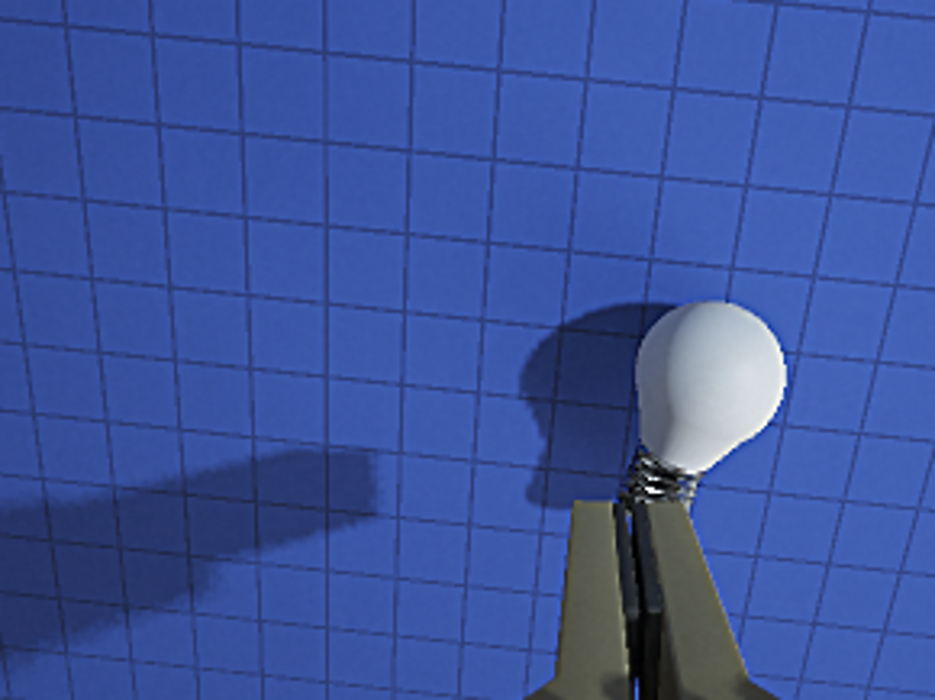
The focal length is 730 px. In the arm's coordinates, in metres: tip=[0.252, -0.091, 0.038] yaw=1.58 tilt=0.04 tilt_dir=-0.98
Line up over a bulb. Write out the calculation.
Bulb: at (698, 398)
Where the gripper would land: (618, 408)
Gap right in the picture: about 0.015 m
Gap up in the picture: about 0.017 m
Picture right, in the arm's axes = (cos(yaw), sin(yaw)) = (cos(1.58), sin(1.58)) = (-0.009, 1.000)
Picture up, in the arm's axes = (-sin(yaw), cos(yaw)) = (-1.000, -0.009)
Move = gap right * picture right + gap up * picture up = 0.015 * (-0.009, 1.000) + 0.017 * (-1.000, -0.009) = (-0.017, 0.015) m
Goal = tip + move = (0.252, -0.091) + (-0.017, 0.015) = (0.235, -0.076) m
Distance to move = sqrt((-0.017)^2 + 0.015^2) = 0.023 m
Lined up to begin with (within 0.02 m)? 0.023 >= 0.02, so no
